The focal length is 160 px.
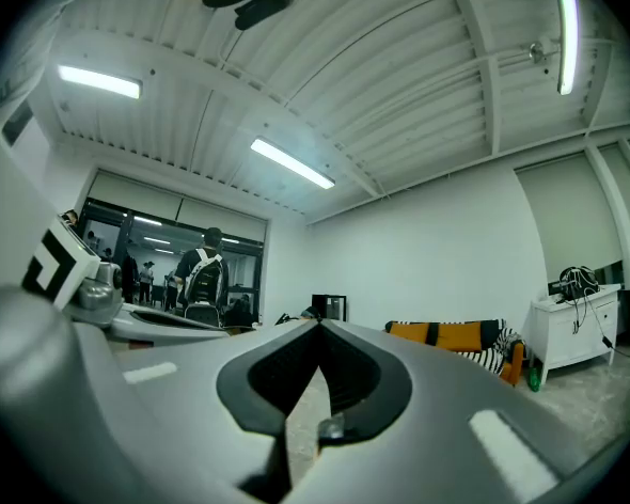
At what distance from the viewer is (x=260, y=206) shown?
313.2 cm

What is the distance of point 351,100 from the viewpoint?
1.19 meters

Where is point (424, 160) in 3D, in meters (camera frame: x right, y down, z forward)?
(1.590, -1.315, 1.838)

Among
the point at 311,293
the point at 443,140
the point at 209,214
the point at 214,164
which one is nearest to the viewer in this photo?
the point at 443,140

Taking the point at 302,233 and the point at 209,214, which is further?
the point at 302,233

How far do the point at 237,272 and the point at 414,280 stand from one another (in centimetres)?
307.4

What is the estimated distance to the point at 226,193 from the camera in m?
2.73

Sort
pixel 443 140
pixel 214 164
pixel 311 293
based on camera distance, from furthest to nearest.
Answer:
1. pixel 311 293
2. pixel 214 164
3. pixel 443 140

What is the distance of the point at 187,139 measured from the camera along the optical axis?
1.59 m

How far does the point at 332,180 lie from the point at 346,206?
1090 millimetres

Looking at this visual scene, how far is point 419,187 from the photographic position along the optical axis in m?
2.12

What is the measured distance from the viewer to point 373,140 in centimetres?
165.9

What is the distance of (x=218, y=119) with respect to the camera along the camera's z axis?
1380mm

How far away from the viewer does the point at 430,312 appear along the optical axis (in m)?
1.78

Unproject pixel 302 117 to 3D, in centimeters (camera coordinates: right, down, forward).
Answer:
(-14.8, -146.8, 143.4)

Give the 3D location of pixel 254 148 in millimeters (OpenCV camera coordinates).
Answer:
(-635, -1057, 1425)

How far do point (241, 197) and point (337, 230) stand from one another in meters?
2.04

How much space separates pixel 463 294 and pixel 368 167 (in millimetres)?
2175

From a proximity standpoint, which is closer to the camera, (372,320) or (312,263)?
(372,320)

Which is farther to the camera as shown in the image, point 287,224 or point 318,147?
point 287,224

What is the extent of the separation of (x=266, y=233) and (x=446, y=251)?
3201 millimetres

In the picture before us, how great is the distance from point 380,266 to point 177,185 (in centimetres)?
369.9

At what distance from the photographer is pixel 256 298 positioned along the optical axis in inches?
119.86
